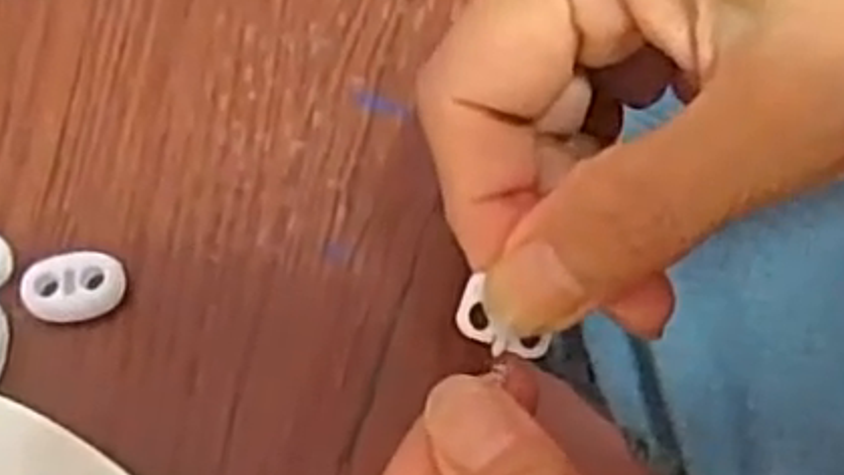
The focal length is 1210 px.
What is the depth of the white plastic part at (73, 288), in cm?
27.7
